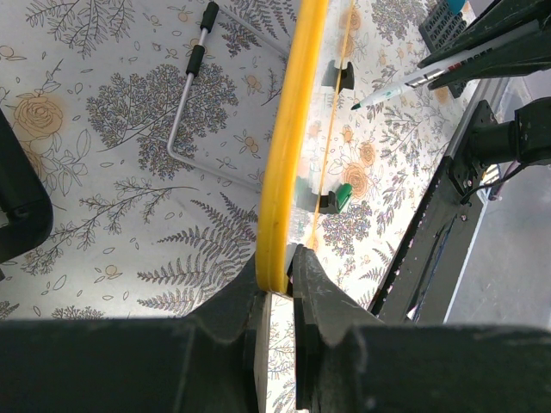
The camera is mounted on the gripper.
Prompt: How far across, left or right, is the marker seen at (424, 75) from the jaws?
(A) left by 9.2 cm (B) right by 9.2 cm
Response: (B) right by 9.2 cm

Prompt: What is the depth gap between the gripper fingertips and the marker seen at (424, 75), along the approach direction only?
(A) 14.6 cm (B) 144.7 cm (C) 31.4 cm (D) 67.4 cm
Response: (A) 14.6 cm

